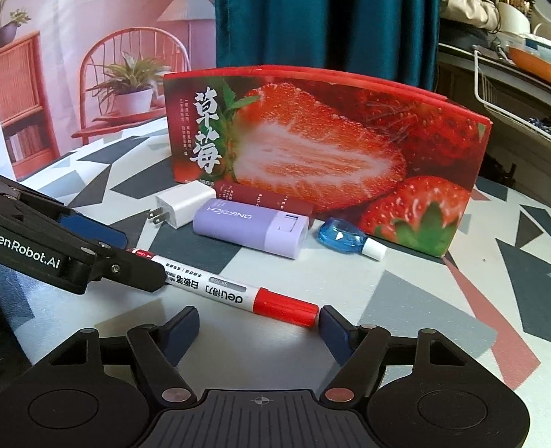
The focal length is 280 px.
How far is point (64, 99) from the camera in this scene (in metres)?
0.672

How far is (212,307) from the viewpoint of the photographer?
0.548 ft

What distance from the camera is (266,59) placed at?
517 mm

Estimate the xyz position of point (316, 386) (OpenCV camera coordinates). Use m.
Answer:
(0.022, 0.084, 0.126)

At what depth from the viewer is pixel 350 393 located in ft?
0.178

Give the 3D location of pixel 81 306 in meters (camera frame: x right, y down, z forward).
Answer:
(-0.137, 0.056, 0.155)

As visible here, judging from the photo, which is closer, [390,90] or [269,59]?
[390,90]

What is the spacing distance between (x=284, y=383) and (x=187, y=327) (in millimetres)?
59

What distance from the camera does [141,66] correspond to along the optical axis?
0.777 m

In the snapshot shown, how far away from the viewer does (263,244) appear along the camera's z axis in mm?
204

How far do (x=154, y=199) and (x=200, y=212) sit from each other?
0.094m

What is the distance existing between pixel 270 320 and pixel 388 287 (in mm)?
91

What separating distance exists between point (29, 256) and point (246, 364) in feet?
0.389

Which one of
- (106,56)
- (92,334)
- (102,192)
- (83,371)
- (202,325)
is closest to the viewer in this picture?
(83,371)

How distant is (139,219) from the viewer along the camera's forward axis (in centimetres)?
24.7

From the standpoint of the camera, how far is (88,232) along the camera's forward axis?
0.568ft

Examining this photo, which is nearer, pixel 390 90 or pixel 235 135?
pixel 390 90

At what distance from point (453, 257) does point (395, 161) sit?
0.109 metres

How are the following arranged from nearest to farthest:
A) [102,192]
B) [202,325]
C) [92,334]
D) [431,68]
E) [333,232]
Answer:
[92,334]
[202,325]
[333,232]
[102,192]
[431,68]

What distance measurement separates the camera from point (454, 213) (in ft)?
0.627

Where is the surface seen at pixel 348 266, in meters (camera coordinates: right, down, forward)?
(0.056, 0.031, 0.205)

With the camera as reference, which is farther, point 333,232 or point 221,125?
point 221,125

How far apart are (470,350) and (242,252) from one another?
0.185 metres
